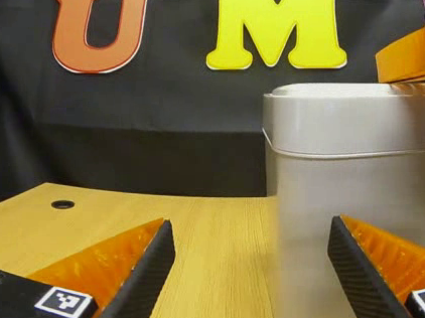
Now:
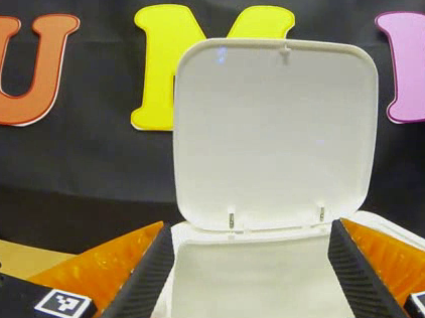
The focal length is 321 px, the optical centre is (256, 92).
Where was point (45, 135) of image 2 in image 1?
[129, 79]
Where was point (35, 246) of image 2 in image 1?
[107, 188]
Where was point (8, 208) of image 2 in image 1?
[87, 149]
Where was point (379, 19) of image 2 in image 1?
out of view
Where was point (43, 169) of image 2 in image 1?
[126, 108]
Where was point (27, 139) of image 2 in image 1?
[111, 84]
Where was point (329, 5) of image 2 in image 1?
out of view
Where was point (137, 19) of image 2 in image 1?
out of view
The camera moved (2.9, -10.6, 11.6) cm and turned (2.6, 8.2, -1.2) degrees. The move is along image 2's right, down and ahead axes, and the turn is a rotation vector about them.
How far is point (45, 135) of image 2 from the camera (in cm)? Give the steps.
Same point in image 1: (129, 79)
Lens distortion: too large to triangulate
Estimated depth ≈ 52.0 cm
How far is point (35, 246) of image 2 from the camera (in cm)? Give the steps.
Same point in image 1: (107, 188)
Lens distortion: too large to triangulate
Estimated depth ≈ 48.5 cm
